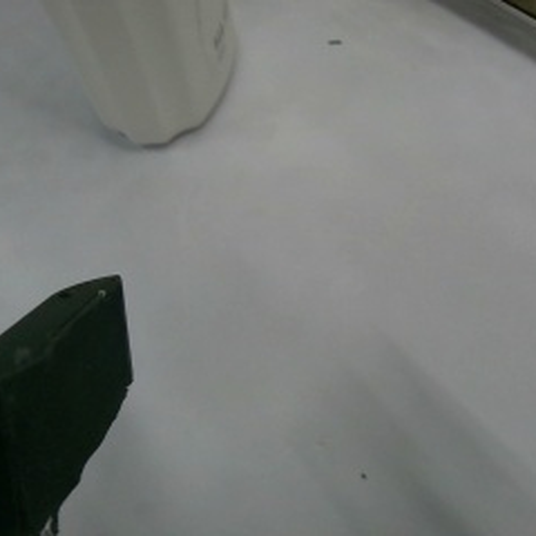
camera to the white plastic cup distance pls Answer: The depth is 0.163 meters.
